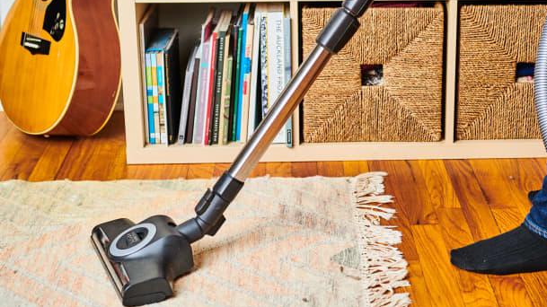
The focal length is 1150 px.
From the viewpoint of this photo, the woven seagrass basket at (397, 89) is 2.80m away.
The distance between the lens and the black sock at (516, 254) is 2.25m.
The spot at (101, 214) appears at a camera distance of 2.50m.
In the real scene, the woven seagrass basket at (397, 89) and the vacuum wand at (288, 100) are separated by 0.66m, point to point.
